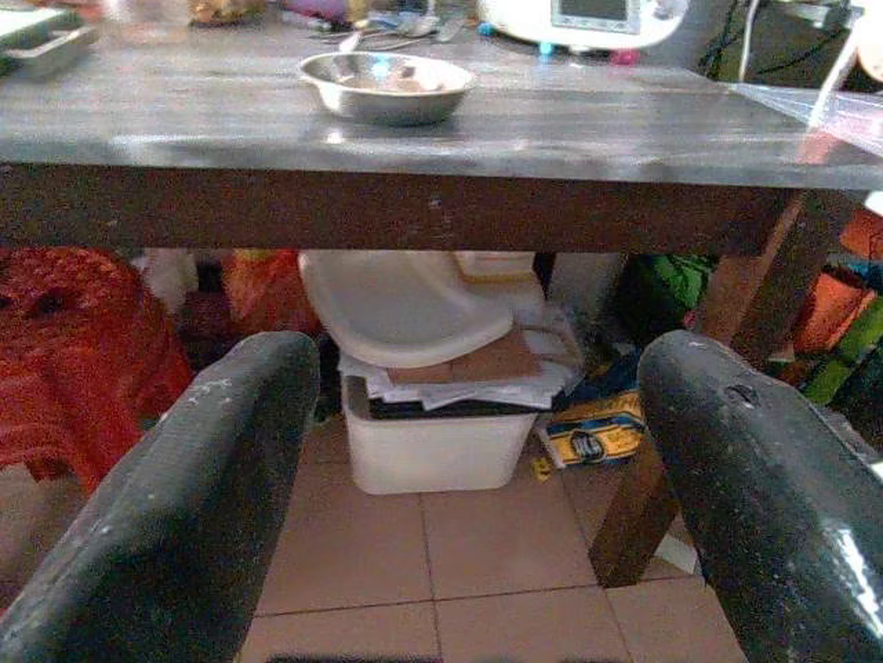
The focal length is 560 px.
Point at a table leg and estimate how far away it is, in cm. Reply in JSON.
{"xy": [749, 310], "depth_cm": 54.6}
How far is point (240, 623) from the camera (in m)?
0.070
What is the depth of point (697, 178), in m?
0.423
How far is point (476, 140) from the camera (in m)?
0.414
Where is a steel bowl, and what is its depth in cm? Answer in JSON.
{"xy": [356, 90], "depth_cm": 39.2}
